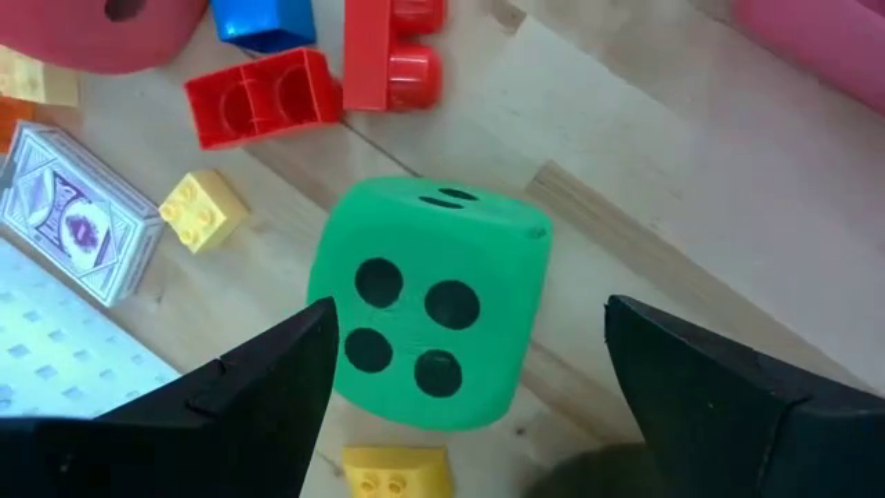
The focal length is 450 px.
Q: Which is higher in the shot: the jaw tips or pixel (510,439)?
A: The jaw tips
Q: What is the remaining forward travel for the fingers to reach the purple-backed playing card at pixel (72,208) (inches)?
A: 6.0 inches
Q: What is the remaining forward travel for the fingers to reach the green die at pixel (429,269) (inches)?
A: 1.4 inches
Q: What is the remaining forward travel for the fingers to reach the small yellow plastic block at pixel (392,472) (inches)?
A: 3.5 inches
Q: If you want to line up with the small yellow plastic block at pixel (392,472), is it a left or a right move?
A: Left
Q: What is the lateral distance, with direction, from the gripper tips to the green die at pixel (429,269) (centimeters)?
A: Left: 1.4 centimeters
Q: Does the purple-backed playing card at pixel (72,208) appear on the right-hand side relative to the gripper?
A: No
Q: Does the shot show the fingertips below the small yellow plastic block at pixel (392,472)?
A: No
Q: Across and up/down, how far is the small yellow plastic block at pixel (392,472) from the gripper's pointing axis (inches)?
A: Left: 1.5 inches, down: 5.6 inches
